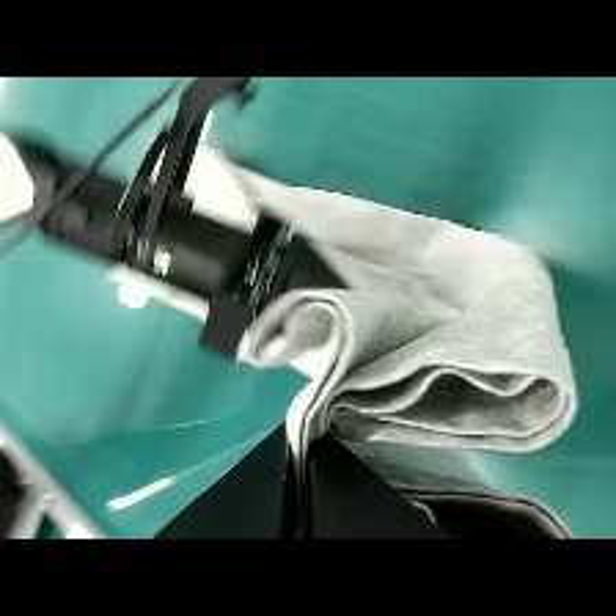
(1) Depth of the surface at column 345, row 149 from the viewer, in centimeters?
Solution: About 48.3 centimeters.
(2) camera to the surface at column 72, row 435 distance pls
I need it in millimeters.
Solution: Approximately 690 millimeters.
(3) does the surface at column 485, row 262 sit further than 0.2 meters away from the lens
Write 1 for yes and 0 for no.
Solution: 1
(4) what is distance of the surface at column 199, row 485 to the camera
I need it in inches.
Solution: Looks like 22.7 inches.
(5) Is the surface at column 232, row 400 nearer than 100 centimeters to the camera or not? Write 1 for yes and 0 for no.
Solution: 1
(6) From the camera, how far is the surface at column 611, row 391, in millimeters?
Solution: The depth is 374 millimeters.
